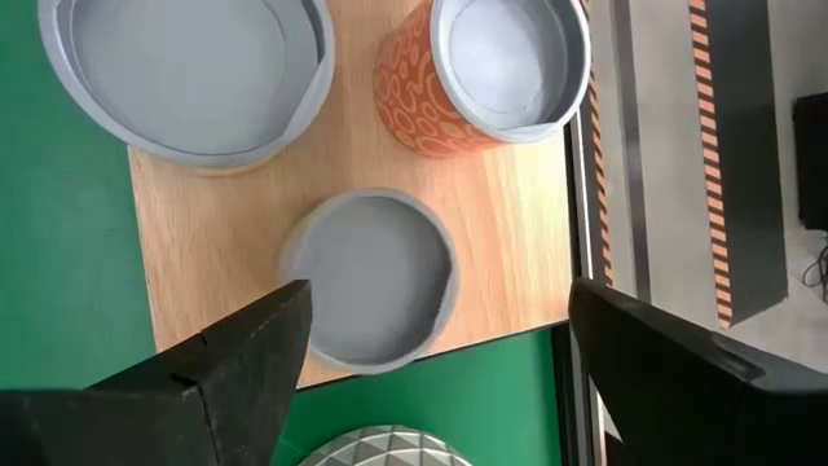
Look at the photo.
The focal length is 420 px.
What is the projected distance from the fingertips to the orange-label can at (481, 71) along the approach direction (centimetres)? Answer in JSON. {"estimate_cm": 5.0}
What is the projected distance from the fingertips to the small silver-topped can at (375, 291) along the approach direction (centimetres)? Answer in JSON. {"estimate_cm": 3.9}
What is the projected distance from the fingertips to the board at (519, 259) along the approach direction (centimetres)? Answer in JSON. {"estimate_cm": 9.7}
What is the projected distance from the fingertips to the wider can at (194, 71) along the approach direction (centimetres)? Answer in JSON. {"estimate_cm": 1.6}
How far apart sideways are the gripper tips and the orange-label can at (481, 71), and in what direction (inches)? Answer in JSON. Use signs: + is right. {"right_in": 0.5}
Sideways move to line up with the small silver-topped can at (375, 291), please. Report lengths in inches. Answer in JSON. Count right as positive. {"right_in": -0.9}
